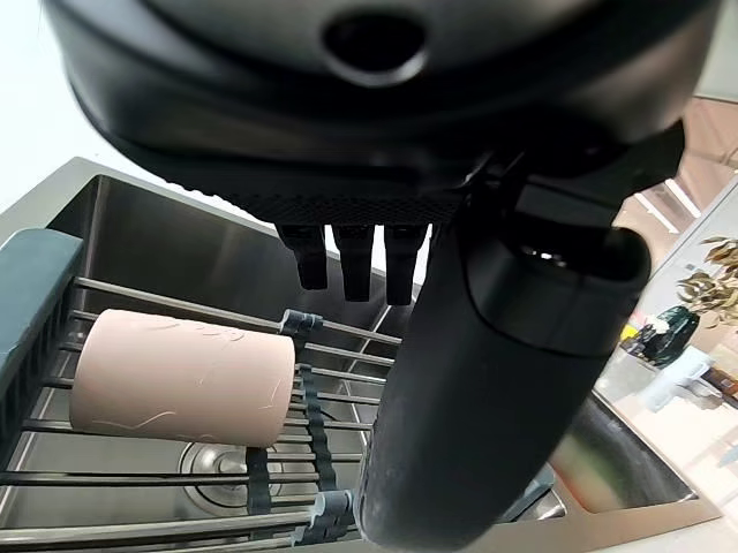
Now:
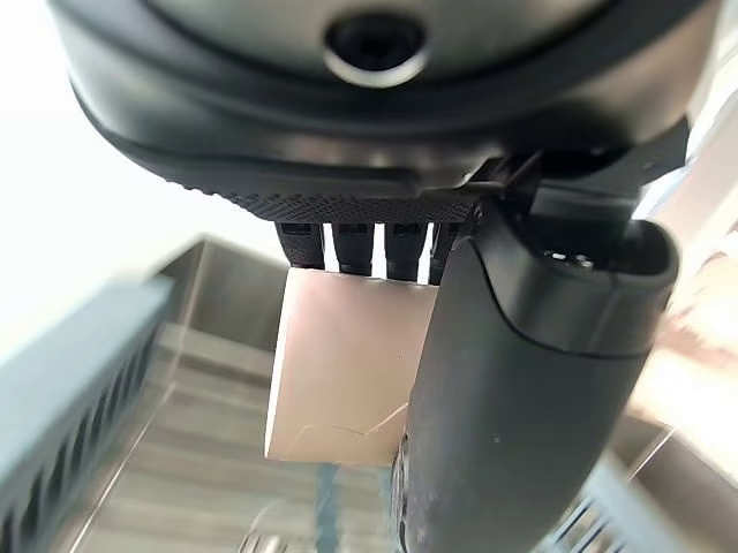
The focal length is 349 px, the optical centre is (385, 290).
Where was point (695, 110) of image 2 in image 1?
on the gripper
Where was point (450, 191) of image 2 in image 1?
on the gripper
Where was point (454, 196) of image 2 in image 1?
on the gripper
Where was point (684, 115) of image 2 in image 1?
on the gripper
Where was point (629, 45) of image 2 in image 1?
on the gripper
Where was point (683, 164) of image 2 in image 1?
on the gripper
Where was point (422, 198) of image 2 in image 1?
on the gripper
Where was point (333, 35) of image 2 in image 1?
on the gripper
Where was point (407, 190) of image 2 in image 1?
on the gripper
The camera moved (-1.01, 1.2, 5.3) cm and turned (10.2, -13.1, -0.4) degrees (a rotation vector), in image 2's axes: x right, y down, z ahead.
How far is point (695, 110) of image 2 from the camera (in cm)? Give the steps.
Match in image 1: it moves with the camera, so can't triangulate
Depth by eye: about 4.9 cm
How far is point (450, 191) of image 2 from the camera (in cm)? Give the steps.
Match in image 1: it moves with the camera, so can't triangulate
Depth by eye: about 7.1 cm
